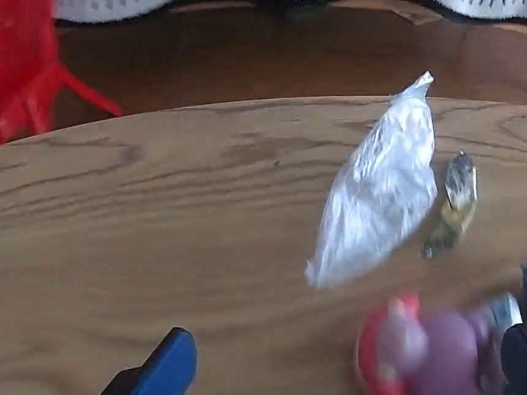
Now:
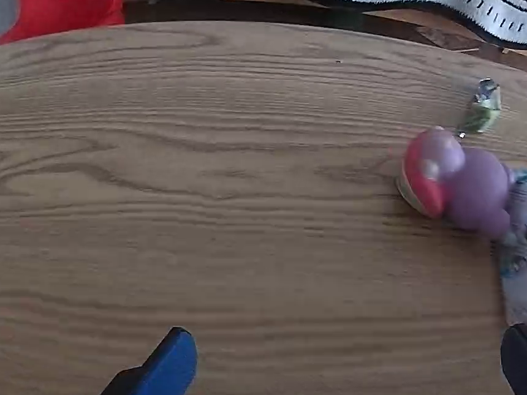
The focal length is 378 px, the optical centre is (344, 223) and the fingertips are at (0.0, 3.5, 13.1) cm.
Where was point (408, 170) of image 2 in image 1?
[364, 361]
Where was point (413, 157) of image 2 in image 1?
[368, 349]
